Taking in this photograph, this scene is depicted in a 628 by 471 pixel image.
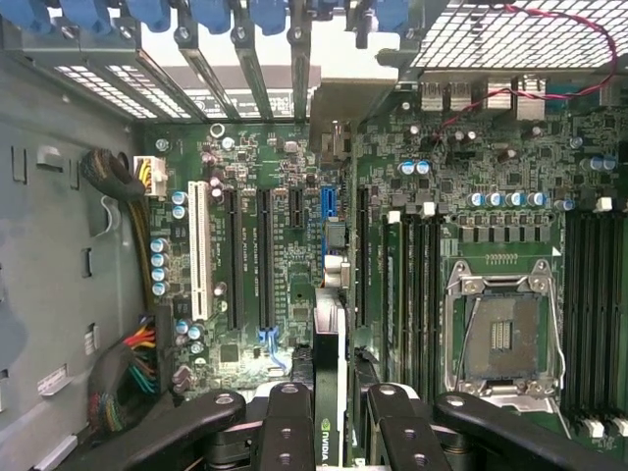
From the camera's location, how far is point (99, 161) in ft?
0.607

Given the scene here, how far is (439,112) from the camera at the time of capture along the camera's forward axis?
24.1 centimetres

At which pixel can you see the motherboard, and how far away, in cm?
(490, 167), 25.3 cm

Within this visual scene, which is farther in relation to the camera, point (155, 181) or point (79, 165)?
point (155, 181)

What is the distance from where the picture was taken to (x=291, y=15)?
132 mm

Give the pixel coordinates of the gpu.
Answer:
(330, 334)

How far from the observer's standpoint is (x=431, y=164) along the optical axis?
0.823 feet

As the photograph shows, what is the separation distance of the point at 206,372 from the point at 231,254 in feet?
0.263

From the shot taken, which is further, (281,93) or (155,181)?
(155,181)

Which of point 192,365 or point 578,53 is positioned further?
point 192,365

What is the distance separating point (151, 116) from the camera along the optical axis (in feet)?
0.746

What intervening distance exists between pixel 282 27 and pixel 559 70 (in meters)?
0.171

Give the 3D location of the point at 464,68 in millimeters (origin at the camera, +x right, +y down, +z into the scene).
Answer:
(84, -95, 212)

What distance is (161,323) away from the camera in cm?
23.4

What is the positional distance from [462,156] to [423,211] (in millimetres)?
43

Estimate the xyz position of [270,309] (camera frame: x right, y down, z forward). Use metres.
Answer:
(-0.028, 0.045, 0.252)

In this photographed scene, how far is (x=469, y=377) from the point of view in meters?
0.259

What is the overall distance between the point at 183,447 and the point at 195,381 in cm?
18.3

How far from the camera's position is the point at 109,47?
0.449ft
